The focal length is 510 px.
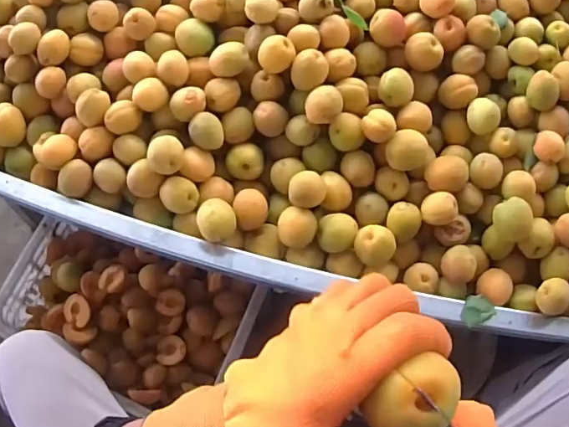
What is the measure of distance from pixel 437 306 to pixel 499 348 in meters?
0.256

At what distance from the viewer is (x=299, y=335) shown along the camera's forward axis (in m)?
0.240

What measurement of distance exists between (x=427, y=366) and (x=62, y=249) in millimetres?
667

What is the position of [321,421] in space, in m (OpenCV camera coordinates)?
(0.017, 0.093, 0.213)

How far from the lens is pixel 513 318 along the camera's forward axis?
512mm

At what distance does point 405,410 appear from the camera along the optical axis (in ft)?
0.694

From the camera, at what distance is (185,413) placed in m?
0.255

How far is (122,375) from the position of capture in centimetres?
67.5

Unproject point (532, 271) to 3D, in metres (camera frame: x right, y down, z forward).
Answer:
(0.300, 0.082, 0.572)

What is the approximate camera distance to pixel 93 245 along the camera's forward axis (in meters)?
0.771

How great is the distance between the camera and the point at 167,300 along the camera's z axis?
0.712m

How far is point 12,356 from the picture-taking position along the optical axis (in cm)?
53.1

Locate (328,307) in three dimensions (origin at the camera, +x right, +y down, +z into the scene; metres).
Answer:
(0.022, 0.048, 0.256)

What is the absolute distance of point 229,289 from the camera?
2.434 ft
